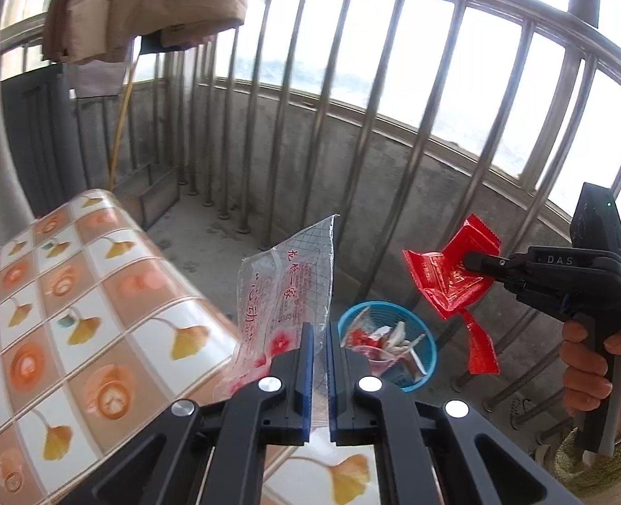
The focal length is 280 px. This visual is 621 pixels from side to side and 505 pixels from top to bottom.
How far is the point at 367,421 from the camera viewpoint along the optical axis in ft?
0.21

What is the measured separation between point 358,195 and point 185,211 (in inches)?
33.65

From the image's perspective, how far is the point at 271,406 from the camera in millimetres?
71

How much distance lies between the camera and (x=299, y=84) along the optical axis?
30.16 inches

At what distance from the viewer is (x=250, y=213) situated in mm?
1177

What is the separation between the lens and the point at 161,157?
147.9 centimetres

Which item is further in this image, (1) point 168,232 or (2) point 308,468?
(1) point 168,232

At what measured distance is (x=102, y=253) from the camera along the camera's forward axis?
32.3cm

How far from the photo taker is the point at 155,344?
24.1 cm

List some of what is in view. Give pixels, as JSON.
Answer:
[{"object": "clear plastic wrapper", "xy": [288, 292]}, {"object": "table", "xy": [69, 314]}]

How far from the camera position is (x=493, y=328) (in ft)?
2.45

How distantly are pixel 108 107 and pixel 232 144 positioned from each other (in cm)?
81.1

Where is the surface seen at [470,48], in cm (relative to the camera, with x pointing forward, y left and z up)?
(45.9, -38.1, 50.5)

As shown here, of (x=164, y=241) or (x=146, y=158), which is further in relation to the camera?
(x=146, y=158)

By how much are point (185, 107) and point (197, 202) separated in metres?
0.51

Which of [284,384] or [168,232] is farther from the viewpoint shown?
[168,232]

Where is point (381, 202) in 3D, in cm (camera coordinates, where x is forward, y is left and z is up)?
(85.9, -22.5, 16.1)

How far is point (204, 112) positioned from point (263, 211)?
56.6 centimetres
